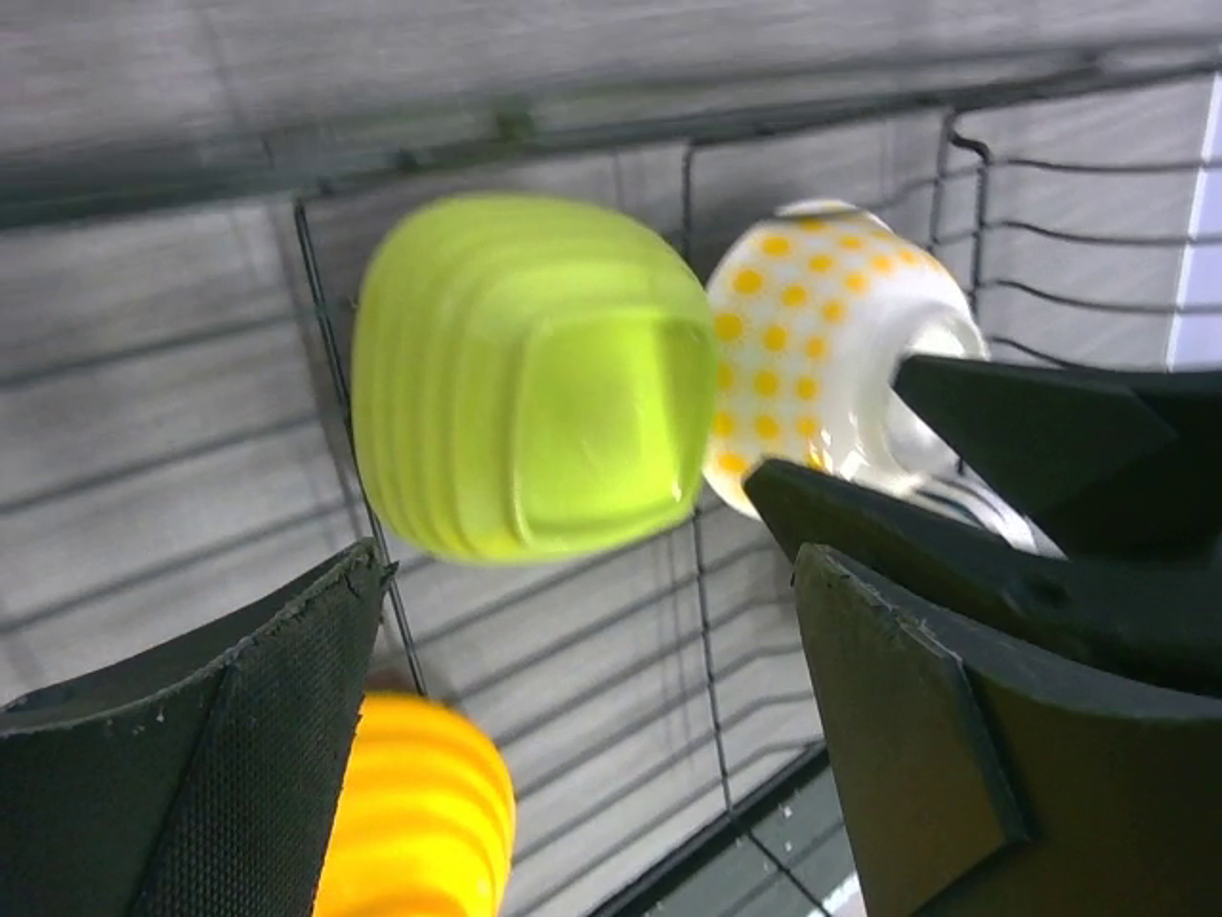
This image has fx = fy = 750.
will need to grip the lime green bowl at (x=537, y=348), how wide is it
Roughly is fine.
Around 9cm
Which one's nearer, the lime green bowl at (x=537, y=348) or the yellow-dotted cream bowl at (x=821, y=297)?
The lime green bowl
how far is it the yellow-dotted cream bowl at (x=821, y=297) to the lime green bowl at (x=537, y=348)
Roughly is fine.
Around 11cm
